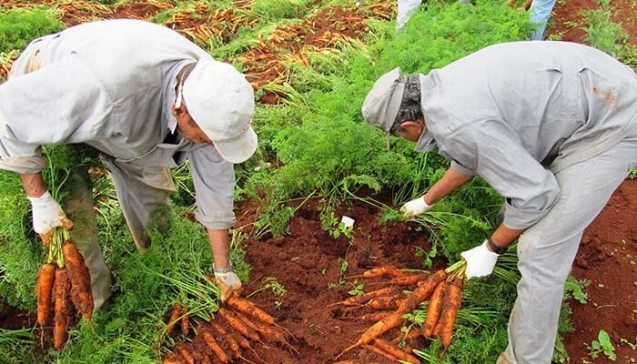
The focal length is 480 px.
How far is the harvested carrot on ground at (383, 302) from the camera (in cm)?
326.0
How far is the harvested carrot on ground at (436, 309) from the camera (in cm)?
308.2
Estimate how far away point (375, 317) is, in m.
3.229
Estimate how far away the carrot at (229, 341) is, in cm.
312.7
